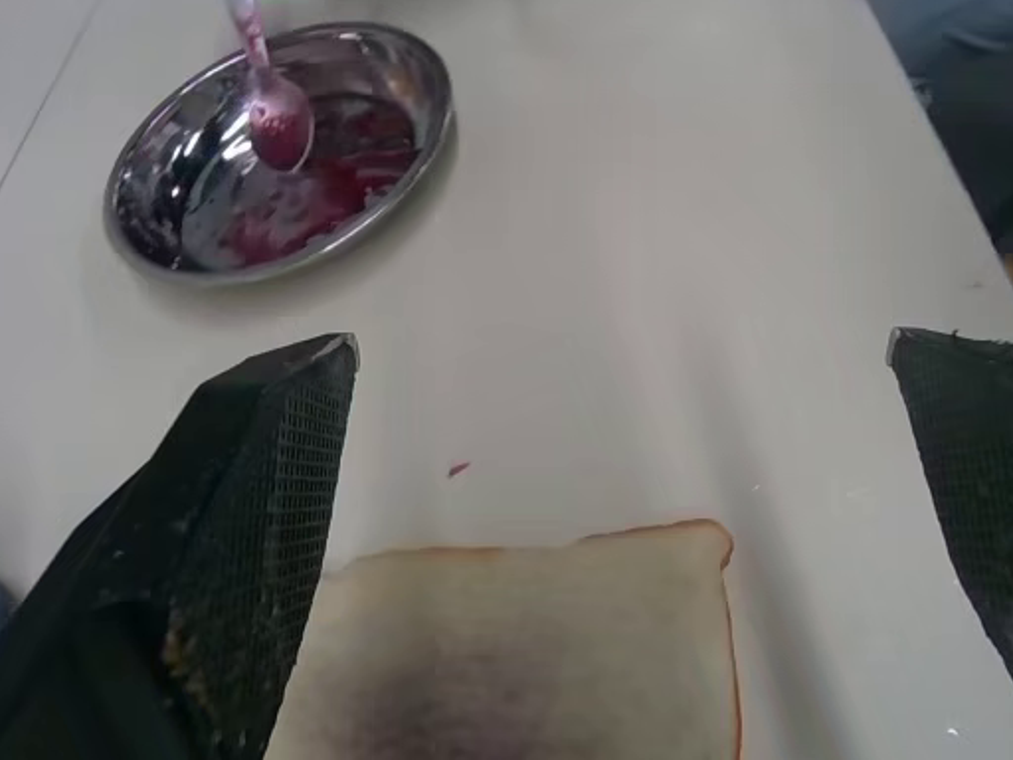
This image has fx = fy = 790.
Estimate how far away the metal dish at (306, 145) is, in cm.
29.3
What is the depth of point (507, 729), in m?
0.180
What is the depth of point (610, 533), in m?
0.207
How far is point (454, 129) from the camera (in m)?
0.318
